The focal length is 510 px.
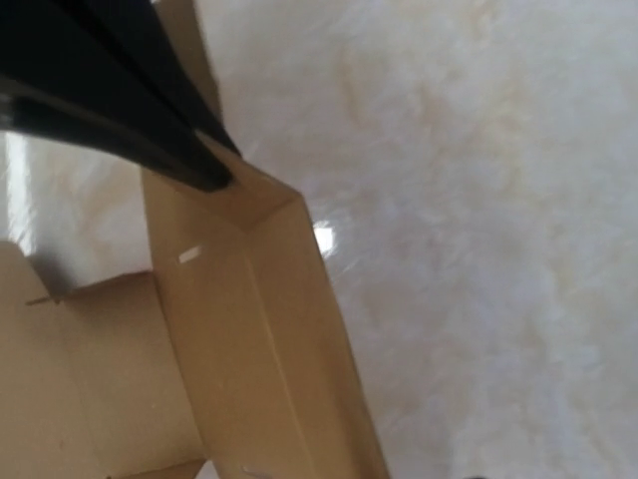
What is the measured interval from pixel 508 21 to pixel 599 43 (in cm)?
8.1

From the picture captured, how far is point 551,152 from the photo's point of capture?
33.7 cm

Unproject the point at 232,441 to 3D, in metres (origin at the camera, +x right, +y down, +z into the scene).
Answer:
(-0.039, 0.097, 0.234)

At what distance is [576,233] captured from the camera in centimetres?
32.7

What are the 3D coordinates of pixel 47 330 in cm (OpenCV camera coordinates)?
(-15.2, 5.2, 26.8)

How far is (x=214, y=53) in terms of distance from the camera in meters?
0.330

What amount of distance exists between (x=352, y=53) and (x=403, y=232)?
0.129 metres

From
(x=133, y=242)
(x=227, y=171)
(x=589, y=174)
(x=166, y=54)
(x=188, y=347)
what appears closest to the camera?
(x=166, y=54)

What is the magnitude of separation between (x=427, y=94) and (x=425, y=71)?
1.8 centimetres

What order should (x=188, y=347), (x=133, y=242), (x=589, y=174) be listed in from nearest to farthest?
(x=188, y=347), (x=133, y=242), (x=589, y=174)

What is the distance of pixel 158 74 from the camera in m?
0.111

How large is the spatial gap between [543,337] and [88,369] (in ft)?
0.921

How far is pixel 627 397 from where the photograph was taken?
1.009 ft

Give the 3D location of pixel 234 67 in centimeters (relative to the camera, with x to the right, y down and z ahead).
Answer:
(-5.3, -11.6, 32.9)

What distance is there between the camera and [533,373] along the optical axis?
0.306 m

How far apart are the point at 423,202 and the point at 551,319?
11.5 cm

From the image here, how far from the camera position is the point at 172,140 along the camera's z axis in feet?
0.392

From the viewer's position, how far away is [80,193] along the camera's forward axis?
303 millimetres

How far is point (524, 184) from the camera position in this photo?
330mm

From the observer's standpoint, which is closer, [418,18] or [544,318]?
[544,318]

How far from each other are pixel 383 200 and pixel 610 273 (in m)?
0.170

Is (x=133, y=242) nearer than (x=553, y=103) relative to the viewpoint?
Yes

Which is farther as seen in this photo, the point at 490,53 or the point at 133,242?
the point at 490,53
